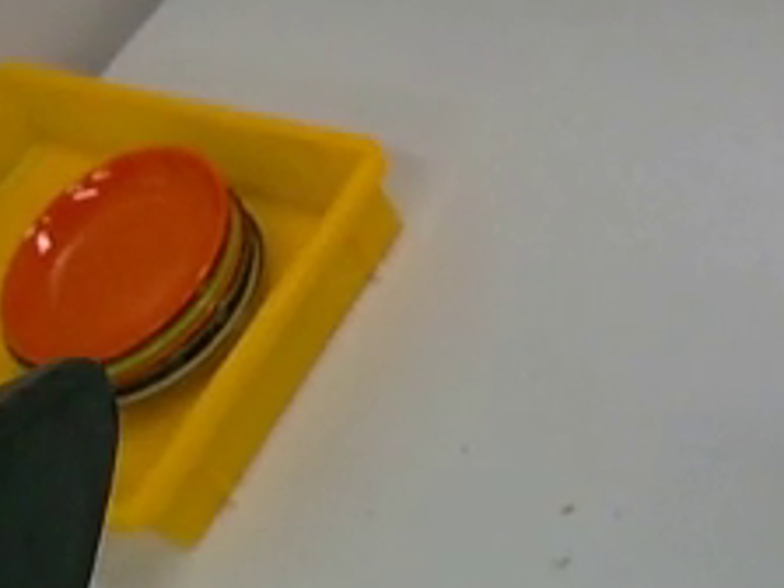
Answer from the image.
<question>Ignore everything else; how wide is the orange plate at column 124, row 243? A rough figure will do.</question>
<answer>Best guess: 15 cm.</answer>
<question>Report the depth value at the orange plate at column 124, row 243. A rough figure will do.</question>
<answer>Roughly 81 cm.</answer>
